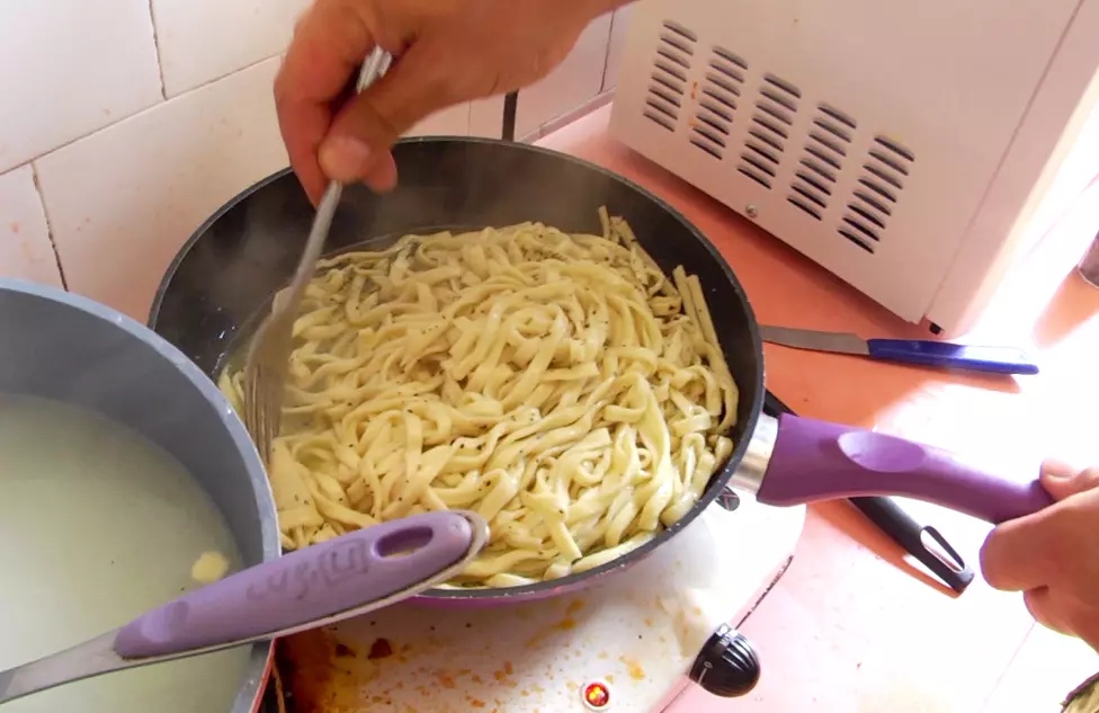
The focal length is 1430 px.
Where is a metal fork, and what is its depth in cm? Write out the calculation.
Position in the image: (287, 308)
Endpoints: (264, 460), (378, 47)
Span in the image = √((378 − 264)² + (460 − 47)²) = 428 px
Real span ≈ 18.2 cm
Depth = focal length × real span / span in the image = 1430 × 18.2 / 428 = 60.8 cm
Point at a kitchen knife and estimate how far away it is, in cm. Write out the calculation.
Position in the image: (905, 350)
Endpoints: (759, 330), (1036, 366)
Span in the image = √((1036 − 759)² + (366 − 330)²) = 279 px
Real span ≈ 13.9 cm
Depth = focal length × real span / span in the image = 1430 × 13.9 / 279 = 71.2 cm
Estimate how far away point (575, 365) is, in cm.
64.6
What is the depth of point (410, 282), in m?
0.682
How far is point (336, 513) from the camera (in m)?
0.577
